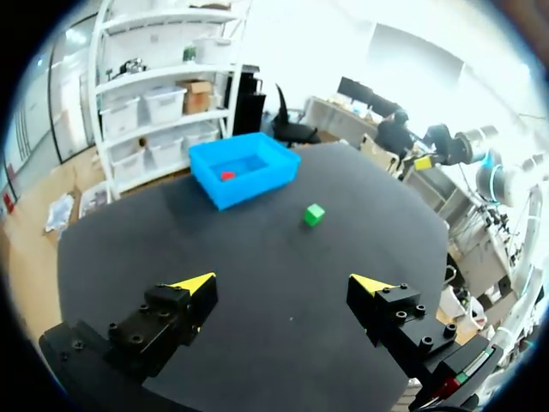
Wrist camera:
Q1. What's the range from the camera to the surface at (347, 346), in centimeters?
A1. roughly 21.2 centimeters

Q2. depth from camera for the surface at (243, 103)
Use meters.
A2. roughly 1.500 meters

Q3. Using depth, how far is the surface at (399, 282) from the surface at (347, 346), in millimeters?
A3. roughly 195 millimeters

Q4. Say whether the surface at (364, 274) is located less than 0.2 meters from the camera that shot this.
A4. no

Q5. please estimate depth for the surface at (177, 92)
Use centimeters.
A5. roughly 88.0 centimeters

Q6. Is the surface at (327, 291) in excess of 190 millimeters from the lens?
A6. yes

